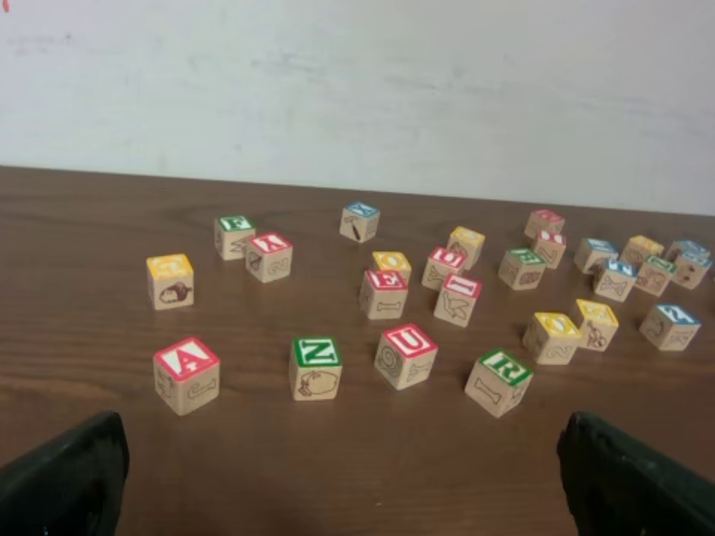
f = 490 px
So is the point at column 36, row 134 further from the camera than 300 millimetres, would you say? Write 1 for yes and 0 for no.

1

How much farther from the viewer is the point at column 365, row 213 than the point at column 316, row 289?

My estimate is 79 millimetres.

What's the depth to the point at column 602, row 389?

381 millimetres or so.

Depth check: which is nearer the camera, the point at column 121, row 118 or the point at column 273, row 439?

It's the point at column 273, row 439.

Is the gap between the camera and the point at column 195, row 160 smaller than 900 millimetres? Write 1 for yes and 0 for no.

1

